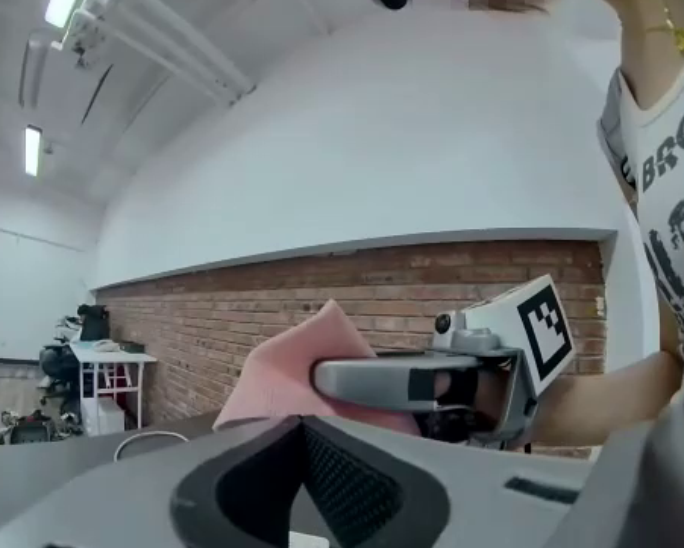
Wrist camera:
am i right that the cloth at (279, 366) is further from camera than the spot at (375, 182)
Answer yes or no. no
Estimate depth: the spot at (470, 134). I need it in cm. 77.3 centimetres
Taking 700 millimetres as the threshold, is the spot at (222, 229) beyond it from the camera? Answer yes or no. yes
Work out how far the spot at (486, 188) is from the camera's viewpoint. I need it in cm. 71.2 centimetres
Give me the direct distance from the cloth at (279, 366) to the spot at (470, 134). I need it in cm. 101.0 centimetres
